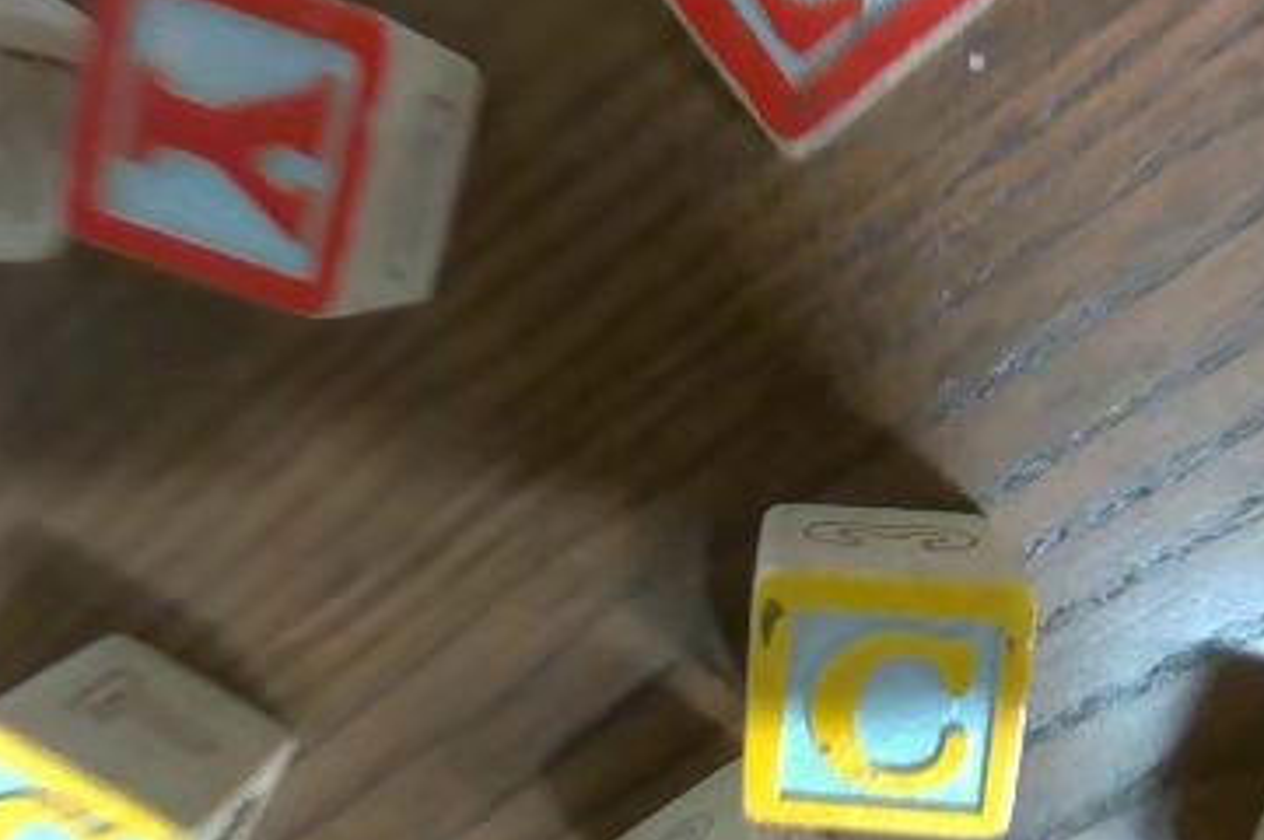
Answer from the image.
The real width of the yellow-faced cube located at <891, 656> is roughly 29 mm.
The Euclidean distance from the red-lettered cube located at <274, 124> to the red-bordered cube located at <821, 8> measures 54 mm.
